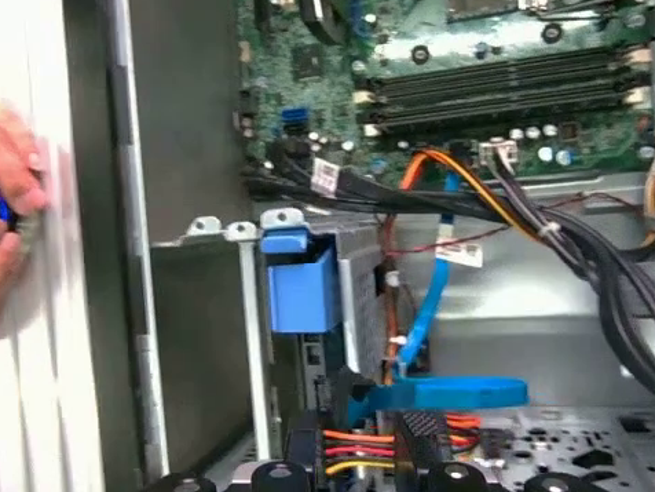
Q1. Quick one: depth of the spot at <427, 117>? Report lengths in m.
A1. 0.323 m

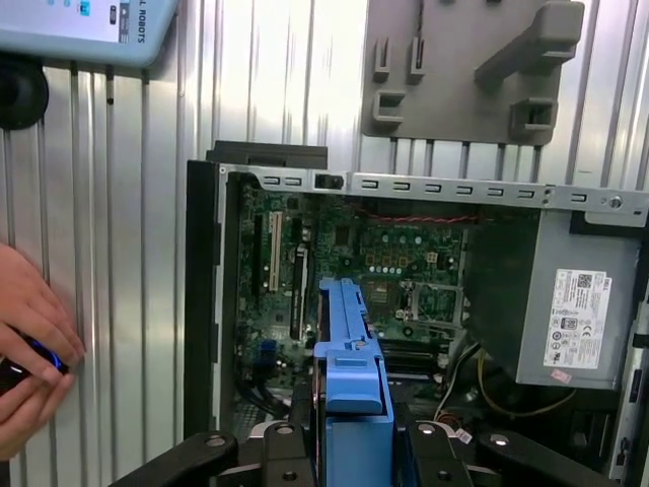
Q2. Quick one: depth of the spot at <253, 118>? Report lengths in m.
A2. 0.446 m

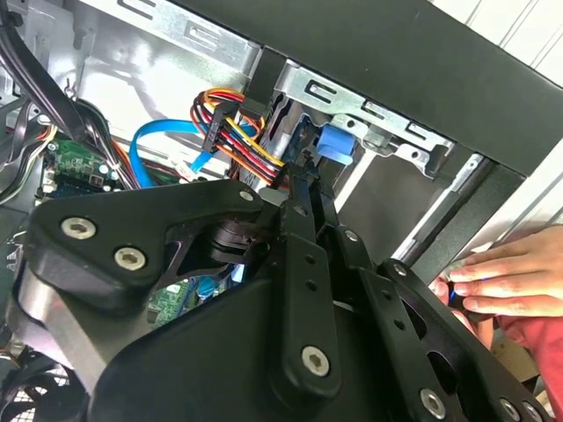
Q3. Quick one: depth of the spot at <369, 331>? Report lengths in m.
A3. 0.084 m

